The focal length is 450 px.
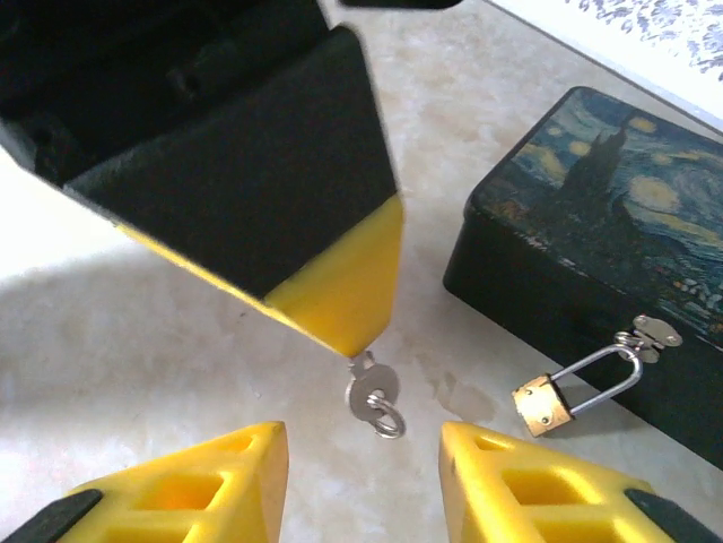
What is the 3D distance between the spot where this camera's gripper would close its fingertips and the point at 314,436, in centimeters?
17.8

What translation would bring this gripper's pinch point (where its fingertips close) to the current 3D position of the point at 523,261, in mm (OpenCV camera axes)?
(93, -44, 163)

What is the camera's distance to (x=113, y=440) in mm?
249

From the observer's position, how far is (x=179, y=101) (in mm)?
77

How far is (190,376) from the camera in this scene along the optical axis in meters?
0.28

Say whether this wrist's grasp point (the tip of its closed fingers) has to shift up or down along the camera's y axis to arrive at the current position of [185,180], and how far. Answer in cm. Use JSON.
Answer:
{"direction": "up", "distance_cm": 5.1}

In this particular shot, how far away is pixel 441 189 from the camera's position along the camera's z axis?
0.39 m

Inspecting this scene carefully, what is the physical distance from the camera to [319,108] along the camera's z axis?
0.265 ft

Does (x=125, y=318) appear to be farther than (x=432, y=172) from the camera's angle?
No

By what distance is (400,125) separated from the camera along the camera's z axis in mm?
435

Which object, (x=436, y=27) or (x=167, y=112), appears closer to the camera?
(x=167, y=112)

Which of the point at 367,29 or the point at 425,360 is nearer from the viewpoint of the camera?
the point at 425,360

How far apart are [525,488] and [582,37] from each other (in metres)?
0.62

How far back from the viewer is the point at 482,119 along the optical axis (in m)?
0.45

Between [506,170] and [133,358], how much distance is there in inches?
10.33

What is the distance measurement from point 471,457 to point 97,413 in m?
0.26

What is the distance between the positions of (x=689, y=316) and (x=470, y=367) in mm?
123

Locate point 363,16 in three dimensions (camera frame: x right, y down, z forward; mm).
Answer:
(2, -331, 562)

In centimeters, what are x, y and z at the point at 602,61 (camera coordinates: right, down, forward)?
(29.1, -25.9, 53.2)

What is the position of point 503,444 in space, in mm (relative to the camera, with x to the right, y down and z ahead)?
(26, 30, 80)

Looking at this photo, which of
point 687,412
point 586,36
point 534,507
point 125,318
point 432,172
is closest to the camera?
point 534,507

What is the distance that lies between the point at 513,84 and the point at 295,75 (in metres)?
0.48

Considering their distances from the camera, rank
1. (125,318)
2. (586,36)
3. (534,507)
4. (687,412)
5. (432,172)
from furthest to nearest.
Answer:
1. (586,36)
2. (432,172)
3. (125,318)
4. (687,412)
5. (534,507)

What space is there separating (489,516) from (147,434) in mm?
243

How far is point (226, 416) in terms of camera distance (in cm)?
26.2

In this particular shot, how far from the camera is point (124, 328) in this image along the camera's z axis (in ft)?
0.95

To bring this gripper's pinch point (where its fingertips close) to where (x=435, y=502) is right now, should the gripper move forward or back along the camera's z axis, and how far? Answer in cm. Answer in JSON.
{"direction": "forward", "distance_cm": 14.9}
